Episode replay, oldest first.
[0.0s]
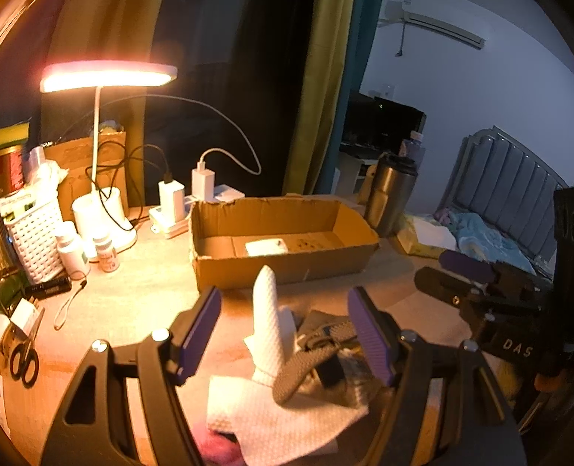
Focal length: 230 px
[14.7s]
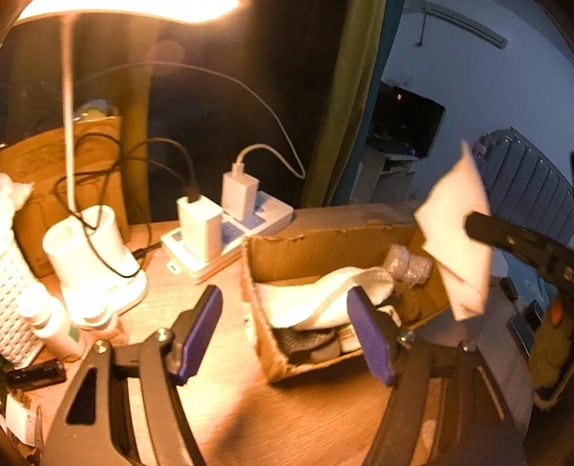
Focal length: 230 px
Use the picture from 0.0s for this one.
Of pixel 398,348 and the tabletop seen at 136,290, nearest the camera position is pixel 398,348.
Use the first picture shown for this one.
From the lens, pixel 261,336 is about 206 mm away.
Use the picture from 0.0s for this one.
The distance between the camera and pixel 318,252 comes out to 275 mm.
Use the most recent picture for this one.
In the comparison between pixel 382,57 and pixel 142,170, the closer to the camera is pixel 142,170.
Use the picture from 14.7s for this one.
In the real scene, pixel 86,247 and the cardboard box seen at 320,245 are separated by 246 mm, point to point.
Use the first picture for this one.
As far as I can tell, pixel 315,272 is 310 mm from the camera.
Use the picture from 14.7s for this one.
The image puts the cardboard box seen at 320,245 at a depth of 249 mm.
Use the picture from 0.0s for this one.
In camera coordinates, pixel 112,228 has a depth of 289 mm.
